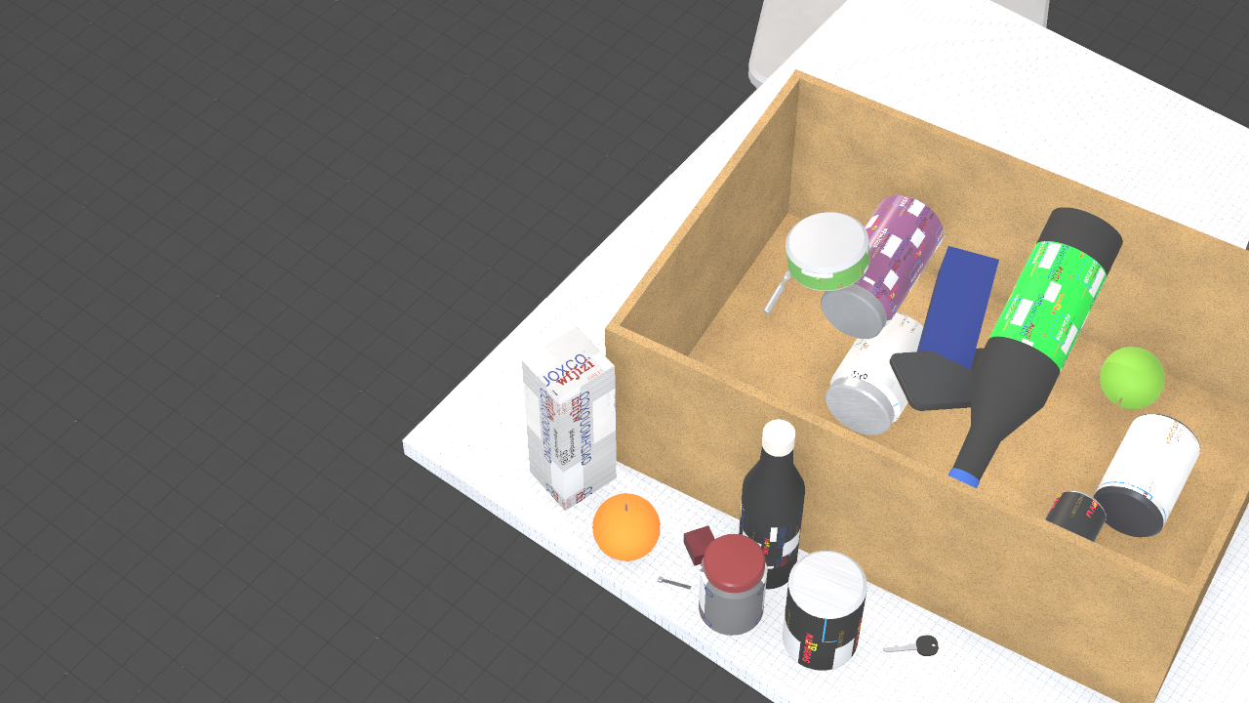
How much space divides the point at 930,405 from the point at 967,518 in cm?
15.1

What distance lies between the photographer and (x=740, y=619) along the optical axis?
6.631 ft

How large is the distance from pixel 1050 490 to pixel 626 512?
445mm

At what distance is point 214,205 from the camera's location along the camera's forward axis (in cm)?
363.0

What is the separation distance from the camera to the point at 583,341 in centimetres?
202.4

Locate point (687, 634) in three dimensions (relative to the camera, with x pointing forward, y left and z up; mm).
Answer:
(2062, -62, -280)

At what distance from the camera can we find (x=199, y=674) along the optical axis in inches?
121.28

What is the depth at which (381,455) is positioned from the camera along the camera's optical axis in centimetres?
331.3

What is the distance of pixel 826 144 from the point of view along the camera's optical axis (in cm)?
225.5

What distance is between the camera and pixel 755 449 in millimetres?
2019

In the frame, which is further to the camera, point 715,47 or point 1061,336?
point 715,47

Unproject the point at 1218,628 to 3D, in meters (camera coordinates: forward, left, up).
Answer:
(2.054, -0.585, -0.273)

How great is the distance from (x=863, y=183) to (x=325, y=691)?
4.127ft

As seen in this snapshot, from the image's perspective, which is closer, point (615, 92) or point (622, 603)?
point (622, 603)

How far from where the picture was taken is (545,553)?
320.3cm

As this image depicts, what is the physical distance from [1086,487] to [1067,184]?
0.314 metres
